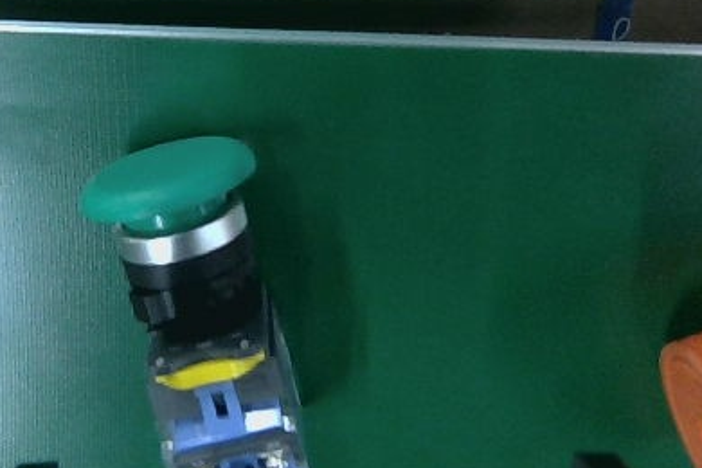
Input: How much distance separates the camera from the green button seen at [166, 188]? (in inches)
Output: Approximately 6.9 inches.
